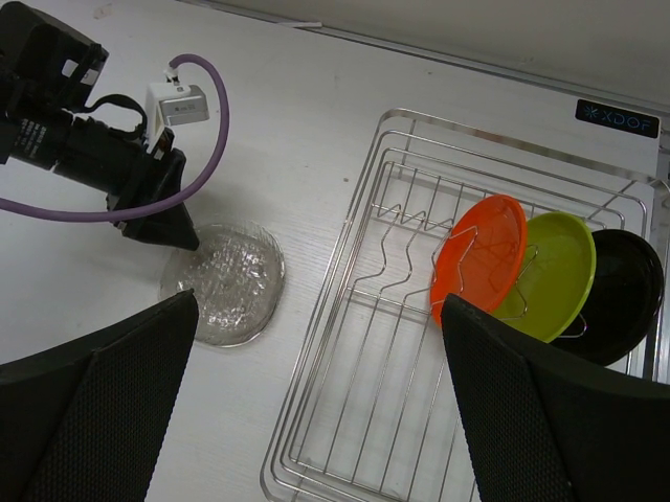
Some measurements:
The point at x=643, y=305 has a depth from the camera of 35.0 centimetres.
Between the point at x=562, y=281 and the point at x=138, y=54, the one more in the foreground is the point at x=562, y=281.
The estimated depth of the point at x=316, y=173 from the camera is 54.1 centimetres.
